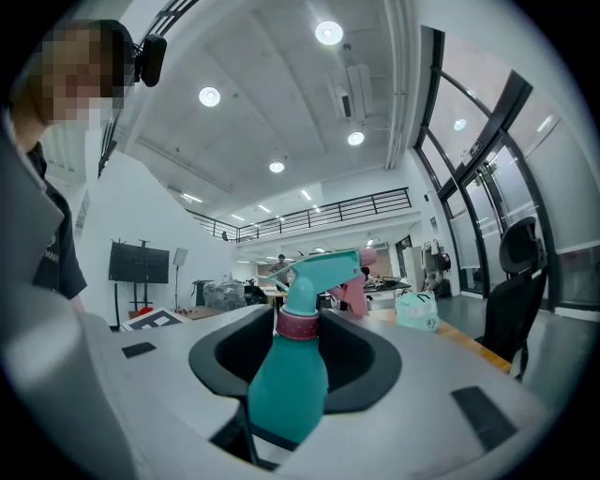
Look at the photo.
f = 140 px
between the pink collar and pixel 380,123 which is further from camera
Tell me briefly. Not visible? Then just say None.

Pixel 380,123 is farther.

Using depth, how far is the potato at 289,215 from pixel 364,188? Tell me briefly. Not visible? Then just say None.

None

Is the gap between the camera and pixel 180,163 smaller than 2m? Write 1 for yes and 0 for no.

0

